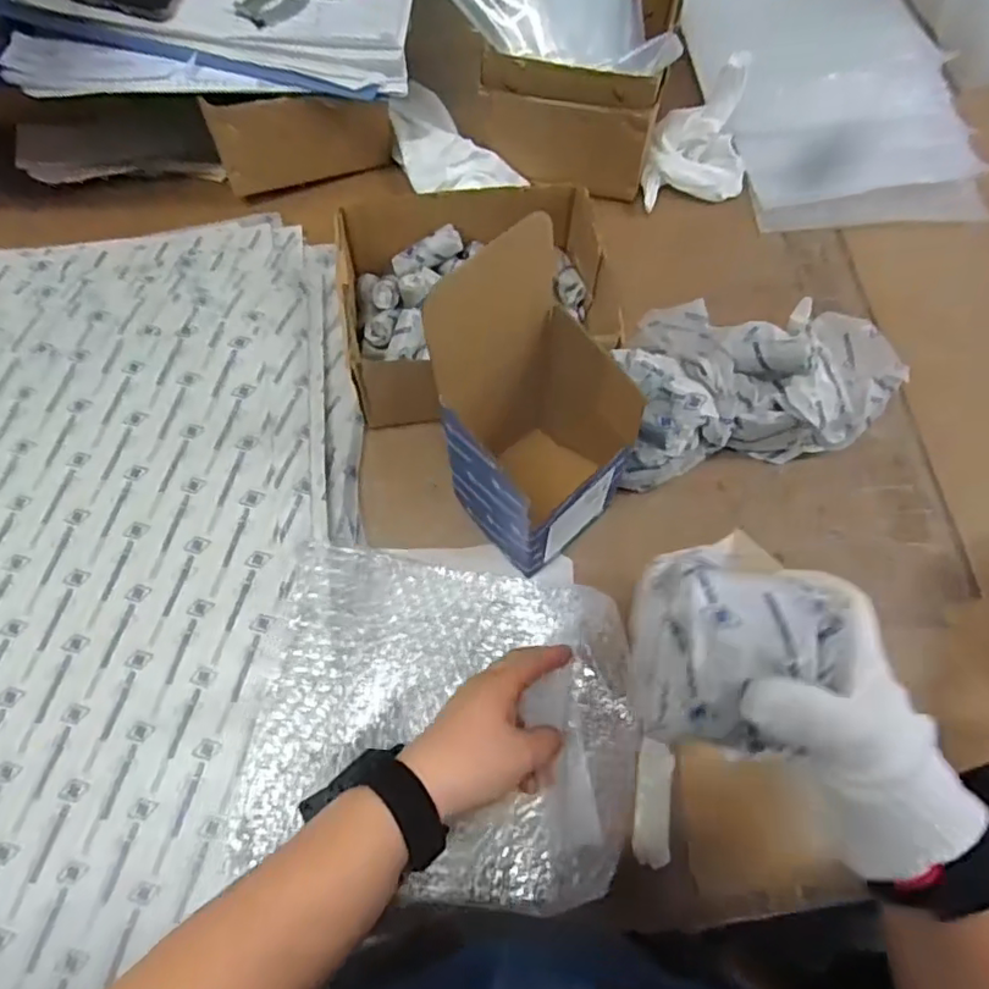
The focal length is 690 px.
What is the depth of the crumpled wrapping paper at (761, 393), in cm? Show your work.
Endpoints: (639, 426), (908, 373)
Actual span ≈ 20.7 cm
Apparent span = √((908 - 639)² + (426 - 373)²) = 274 px
Depth = focal length · actual span / apparent span = 690 · 20.7 / 274 = 52.1 cm
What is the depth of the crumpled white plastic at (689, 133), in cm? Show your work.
Endpoints: (733, 54), (725, 200)
Actual span ≈ 13.1 cm
Apparent span = √((733 - 725)² + (200 - 54)²) = 146 px
Depth = focal length · actual span / apparent span = 690 · 13.1 / 146 = 61.9 cm
